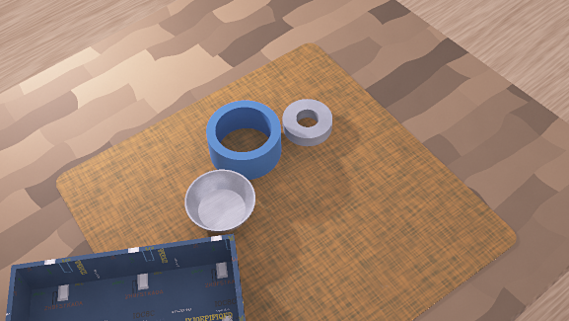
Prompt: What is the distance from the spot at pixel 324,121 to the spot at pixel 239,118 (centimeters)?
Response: approximately 12.0 centimetres

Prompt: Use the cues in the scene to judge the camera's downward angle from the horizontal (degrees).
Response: approximately 56 degrees

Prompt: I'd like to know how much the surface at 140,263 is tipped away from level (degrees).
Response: approximately 90 degrees

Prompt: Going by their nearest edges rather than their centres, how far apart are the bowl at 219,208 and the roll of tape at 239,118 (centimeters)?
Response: approximately 0.8 centimetres

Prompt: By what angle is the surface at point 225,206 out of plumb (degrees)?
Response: approximately 90 degrees

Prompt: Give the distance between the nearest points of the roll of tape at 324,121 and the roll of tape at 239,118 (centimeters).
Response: approximately 1.1 centimetres

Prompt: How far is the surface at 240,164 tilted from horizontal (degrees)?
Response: approximately 88 degrees

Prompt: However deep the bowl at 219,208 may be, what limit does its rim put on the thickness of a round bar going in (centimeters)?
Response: approximately 8.6 centimetres

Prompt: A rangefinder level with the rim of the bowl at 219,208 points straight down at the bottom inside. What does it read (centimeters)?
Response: approximately 2.5 centimetres

